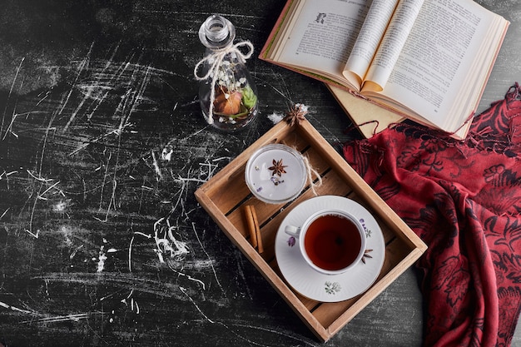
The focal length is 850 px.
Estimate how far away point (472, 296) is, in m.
1.163
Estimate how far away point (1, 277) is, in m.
1.195
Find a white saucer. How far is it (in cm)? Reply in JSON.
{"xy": [329, 281], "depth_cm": 111.3}
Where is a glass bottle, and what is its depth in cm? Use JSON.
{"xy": [225, 76], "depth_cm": 115.3}
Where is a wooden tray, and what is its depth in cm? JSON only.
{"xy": [271, 215], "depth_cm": 116.8}
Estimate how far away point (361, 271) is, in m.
1.116
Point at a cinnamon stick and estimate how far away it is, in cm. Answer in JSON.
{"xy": [257, 230], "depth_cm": 114.5}
